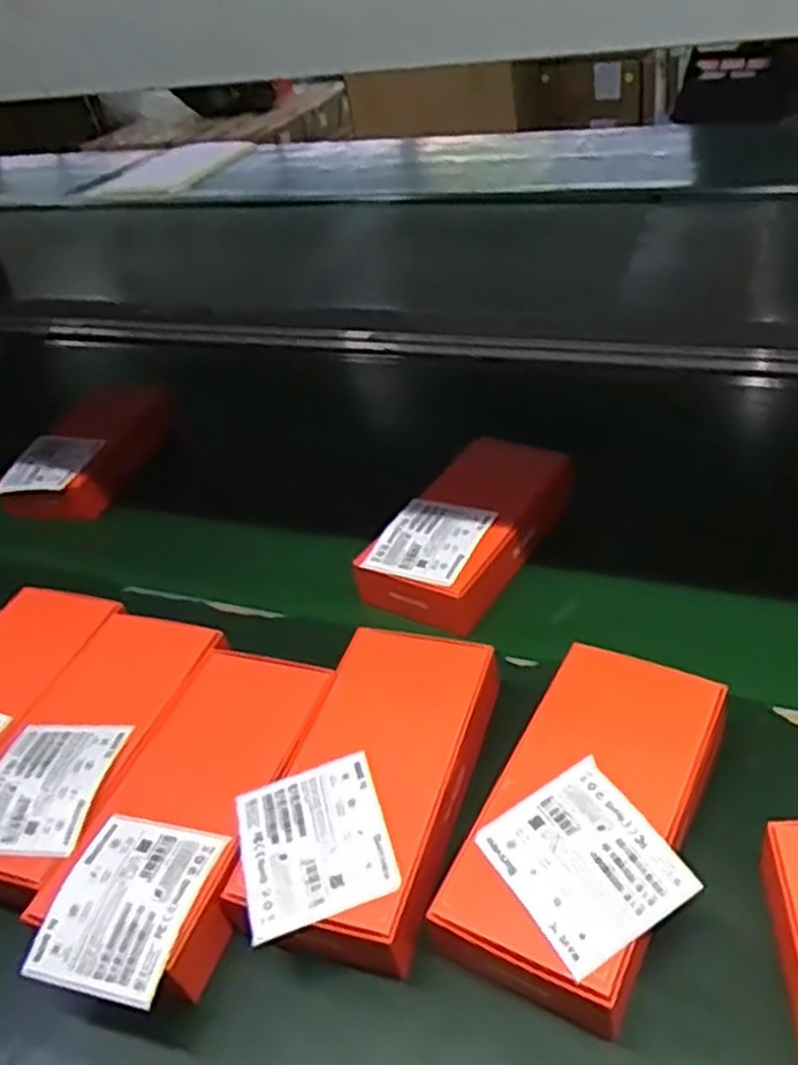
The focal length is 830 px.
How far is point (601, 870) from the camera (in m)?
0.380
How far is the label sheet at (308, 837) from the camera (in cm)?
41.3
